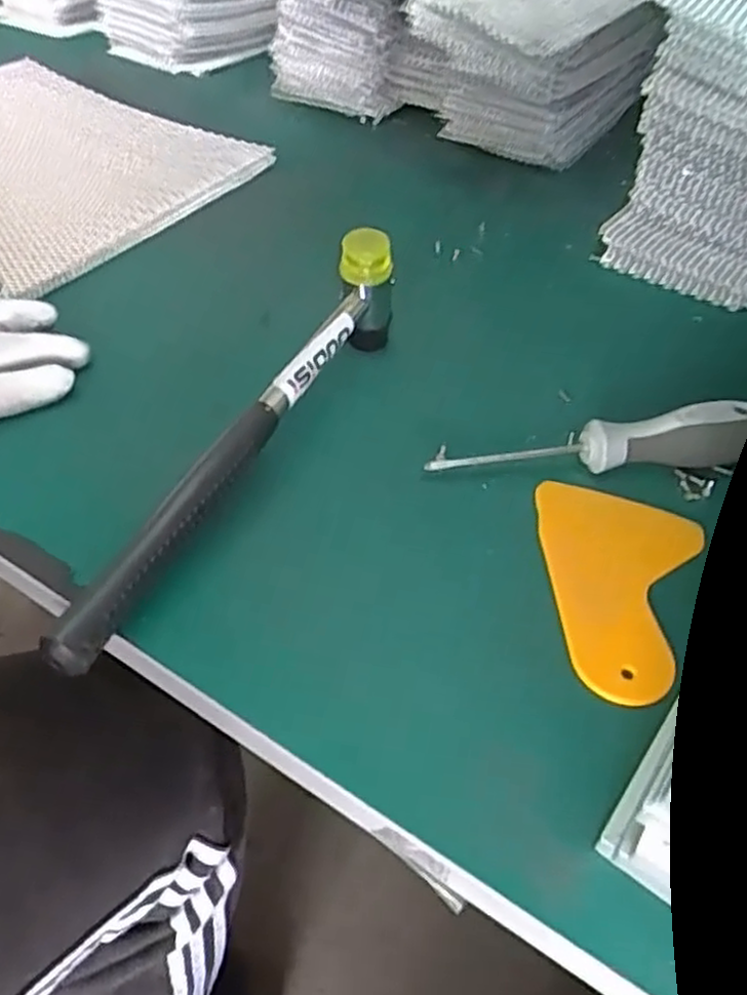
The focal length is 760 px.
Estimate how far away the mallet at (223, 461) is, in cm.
31.5
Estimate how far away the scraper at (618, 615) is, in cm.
30.4
